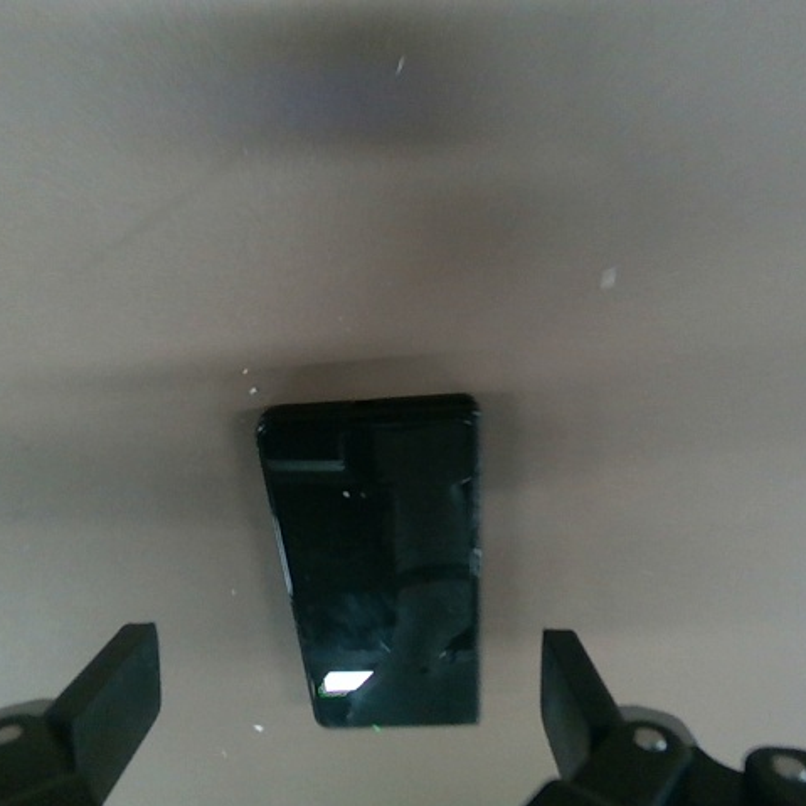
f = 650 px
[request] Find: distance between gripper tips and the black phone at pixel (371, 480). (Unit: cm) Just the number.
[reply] 6.1
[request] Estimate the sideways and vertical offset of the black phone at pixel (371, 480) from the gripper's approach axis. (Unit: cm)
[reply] 0.2 to the right, 3.0 up
